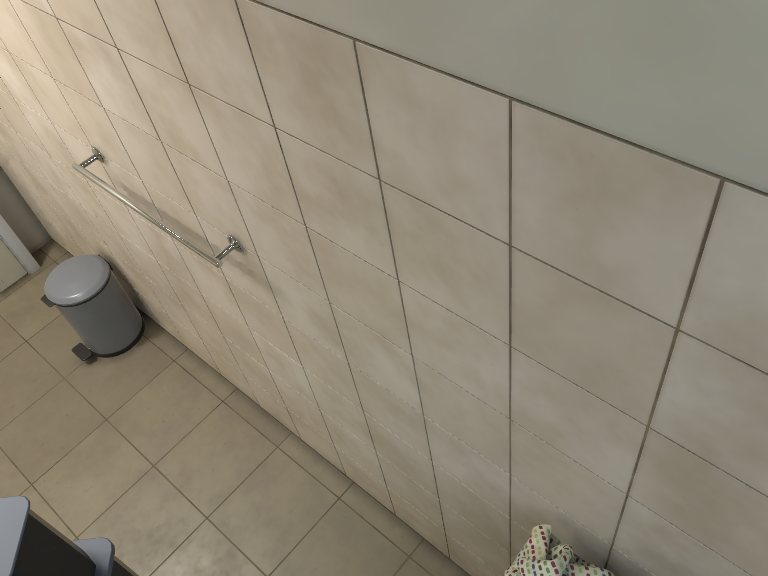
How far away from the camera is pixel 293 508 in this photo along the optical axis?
2404mm

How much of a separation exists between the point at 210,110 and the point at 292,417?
1.389m

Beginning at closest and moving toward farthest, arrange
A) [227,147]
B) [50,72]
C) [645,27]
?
[645,27] < [227,147] < [50,72]

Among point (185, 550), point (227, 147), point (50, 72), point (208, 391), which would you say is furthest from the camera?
point (208, 391)

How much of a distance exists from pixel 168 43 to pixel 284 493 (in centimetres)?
166.4

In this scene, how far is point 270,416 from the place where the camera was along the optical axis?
2.643 m

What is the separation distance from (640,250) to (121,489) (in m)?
2.270

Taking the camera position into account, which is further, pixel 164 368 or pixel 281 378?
pixel 164 368

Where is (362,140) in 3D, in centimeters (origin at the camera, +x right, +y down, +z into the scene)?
(-3.0, -20.3, 98.9)

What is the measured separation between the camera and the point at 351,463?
2.287 m

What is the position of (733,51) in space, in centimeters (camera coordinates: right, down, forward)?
(26.9, -18.2, 55.3)

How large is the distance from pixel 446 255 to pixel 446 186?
14.1 cm

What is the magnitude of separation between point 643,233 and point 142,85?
1.047 metres

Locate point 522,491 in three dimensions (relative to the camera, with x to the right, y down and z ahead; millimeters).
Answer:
(278, 409, 1443)

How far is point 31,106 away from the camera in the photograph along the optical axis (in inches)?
81.85

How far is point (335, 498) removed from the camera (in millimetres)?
2406

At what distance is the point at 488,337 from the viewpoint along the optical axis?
43.89 inches

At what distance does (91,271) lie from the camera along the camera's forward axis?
2706 mm

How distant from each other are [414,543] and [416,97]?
5.786 feet

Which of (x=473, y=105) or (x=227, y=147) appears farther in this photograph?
(x=227, y=147)

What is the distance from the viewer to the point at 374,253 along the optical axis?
46.96 inches

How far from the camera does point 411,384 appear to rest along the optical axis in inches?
57.96

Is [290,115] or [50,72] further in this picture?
[50,72]
